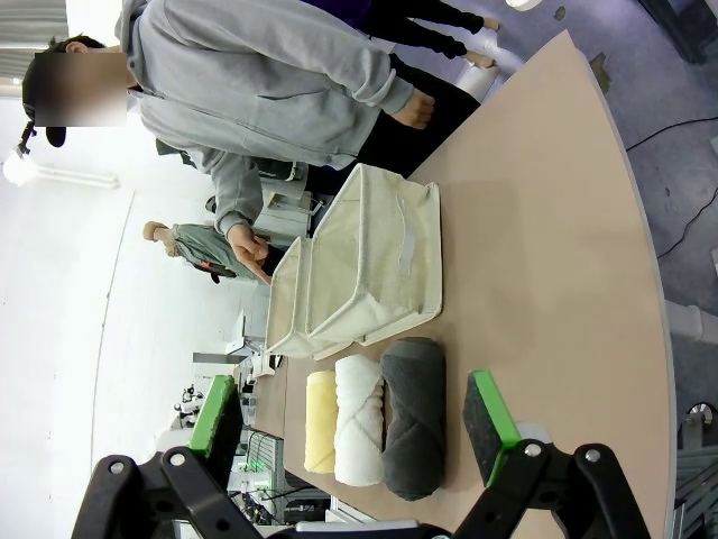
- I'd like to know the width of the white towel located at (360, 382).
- 7.4 centimetres
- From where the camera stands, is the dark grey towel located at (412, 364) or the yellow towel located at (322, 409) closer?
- The dark grey towel
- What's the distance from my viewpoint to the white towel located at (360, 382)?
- 64.1 centimetres
